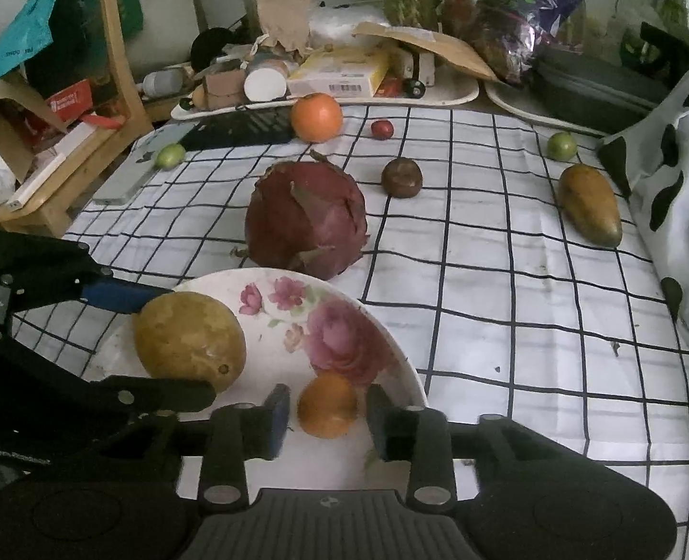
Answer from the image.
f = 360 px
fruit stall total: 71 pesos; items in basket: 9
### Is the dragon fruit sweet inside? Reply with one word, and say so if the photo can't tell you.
Unknown

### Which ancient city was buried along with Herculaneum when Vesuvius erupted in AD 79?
Pompeii

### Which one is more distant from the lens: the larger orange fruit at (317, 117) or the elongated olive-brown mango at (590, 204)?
the larger orange fruit

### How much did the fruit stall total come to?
71 pesos

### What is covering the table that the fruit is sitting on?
A white cloth with black grid lines

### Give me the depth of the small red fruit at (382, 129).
0.324 metres

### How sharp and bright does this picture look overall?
Rather dim and slightly soft

